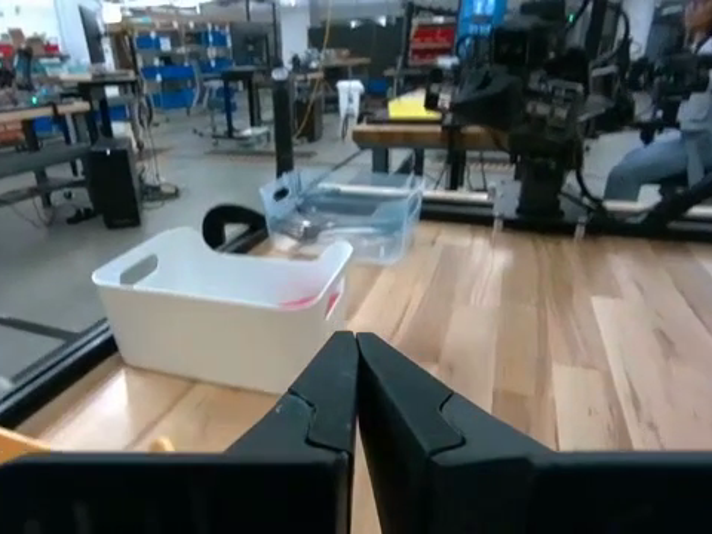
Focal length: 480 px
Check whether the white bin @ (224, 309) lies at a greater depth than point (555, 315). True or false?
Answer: false
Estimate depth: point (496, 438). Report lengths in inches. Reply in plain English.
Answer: From the viewpoint of this photo, point (496, 438) is 2.4 in away.
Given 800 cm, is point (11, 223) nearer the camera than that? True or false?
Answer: true
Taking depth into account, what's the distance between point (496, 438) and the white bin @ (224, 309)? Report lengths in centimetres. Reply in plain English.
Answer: Point (496, 438) and the white bin @ (224, 309) are 29.8 cm apart.
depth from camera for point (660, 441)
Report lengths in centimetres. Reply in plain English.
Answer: Point (660, 441) appears at a camera distance of 33.3 cm.
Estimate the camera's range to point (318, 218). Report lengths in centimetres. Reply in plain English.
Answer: The distance between the lens and point (318, 218) is 62.9 cm.
